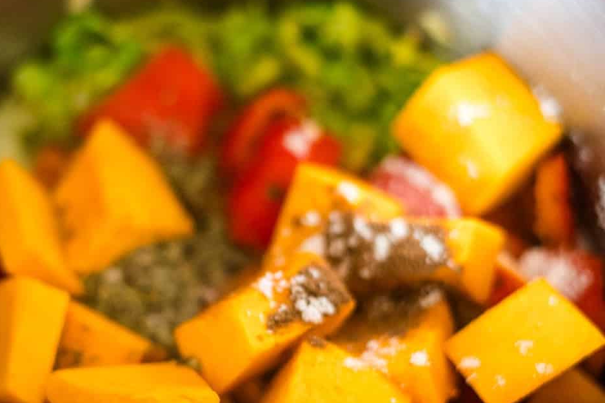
> What would the red bell pepper piece at column 163, row 101 measure tip to tip, in inches? Tell me briefly.
It measures roughly 1.4 in.
> Estimate the distance between the camera and the red bell pepper piece at column 163, row 101. (in inches) Tell me briefly.
About 15.5 in from the camera.
